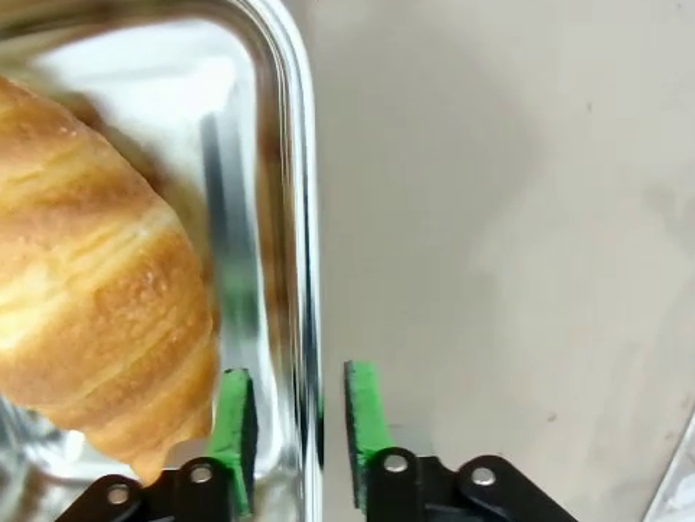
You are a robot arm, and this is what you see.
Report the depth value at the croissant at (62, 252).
0.107 meters
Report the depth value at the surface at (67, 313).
0.108 meters
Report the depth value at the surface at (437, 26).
0.136 meters
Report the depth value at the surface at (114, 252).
0.113 meters
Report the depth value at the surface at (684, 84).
0.148 meters
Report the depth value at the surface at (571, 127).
0.152 meters
